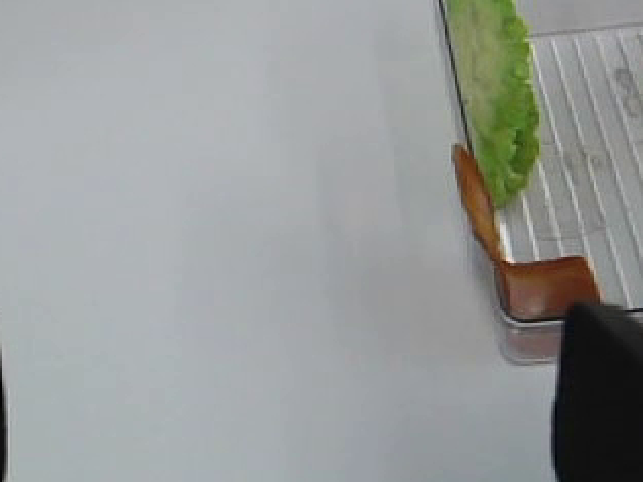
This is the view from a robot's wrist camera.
less depth (the lettuce leaf @ <492, 78> vs the surface at <258, 103>) - The lettuce leaf @ <492, 78>.
farther object (the surface at <339, 133> | the surface at <627, 319>) - The surface at <339, 133>.
range to the surface at <337, 448> - 42 centimetres.
true distance the surface at <258, 103> to the lettuce leaf @ <492, 78> - 13 centimetres.
d(the surface at <137, 195>, the surface at <627, 319>) - 38 centimetres.
